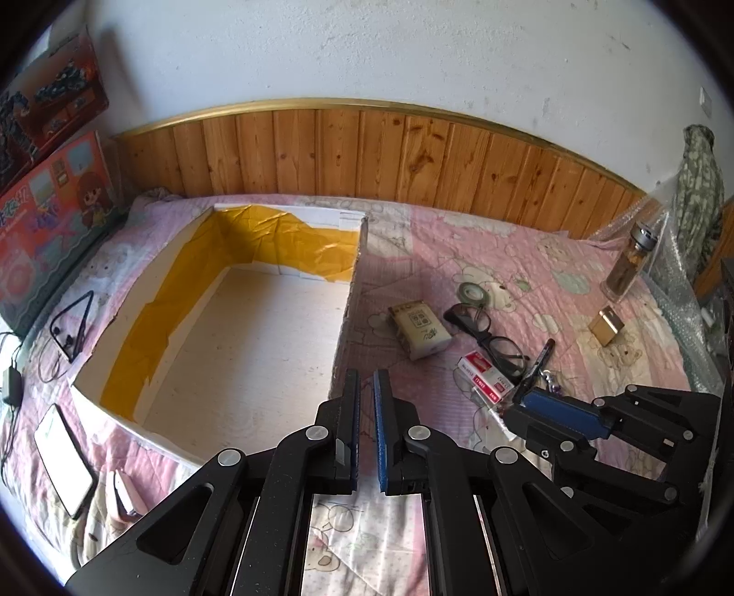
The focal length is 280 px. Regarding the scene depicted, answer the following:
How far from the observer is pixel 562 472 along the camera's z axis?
79 mm

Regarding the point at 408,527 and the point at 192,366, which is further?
the point at 192,366

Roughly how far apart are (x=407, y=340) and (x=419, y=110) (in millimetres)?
451

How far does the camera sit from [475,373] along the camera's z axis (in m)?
0.297

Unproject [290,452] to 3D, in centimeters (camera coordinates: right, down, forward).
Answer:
(-1.9, 3.9, 6.6)

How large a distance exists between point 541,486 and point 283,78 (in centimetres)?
65.4

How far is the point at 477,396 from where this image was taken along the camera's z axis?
302 millimetres

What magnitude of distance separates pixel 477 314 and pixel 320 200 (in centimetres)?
41.2

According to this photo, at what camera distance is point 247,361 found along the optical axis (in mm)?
316

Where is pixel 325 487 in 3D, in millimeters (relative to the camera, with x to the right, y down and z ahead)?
(-10, 49, 64)

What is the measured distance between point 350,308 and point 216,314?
0.761 feet

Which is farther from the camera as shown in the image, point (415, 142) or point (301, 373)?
point (415, 142)

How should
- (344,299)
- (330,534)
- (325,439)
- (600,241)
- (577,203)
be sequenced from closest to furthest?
(325,439), (330,534), (344,299), (577,203), (600,241)

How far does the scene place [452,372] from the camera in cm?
32.5

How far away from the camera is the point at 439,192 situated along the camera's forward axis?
592 mm

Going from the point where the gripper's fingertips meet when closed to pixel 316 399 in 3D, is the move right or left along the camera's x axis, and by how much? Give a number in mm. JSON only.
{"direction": "left", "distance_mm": 50}

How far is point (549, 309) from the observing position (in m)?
0.413

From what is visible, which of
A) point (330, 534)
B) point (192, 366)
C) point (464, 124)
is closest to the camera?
point (330, 534)

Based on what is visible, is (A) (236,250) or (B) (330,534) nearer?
(B) (330,534)

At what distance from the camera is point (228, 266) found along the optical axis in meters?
0.414

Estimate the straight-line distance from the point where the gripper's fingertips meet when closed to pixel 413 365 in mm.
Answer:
211

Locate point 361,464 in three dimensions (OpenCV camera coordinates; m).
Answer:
(-0.002, 0.156, 0.244)

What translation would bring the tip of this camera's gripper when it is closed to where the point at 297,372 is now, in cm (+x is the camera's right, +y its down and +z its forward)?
(-7.5, 4.4, 18.1)

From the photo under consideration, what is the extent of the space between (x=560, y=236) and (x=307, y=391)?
0.720 m

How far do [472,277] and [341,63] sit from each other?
1.568 feet

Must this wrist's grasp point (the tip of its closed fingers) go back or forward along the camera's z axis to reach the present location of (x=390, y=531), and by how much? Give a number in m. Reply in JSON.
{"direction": "forward", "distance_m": 0.066}

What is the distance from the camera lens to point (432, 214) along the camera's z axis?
1.900 ft
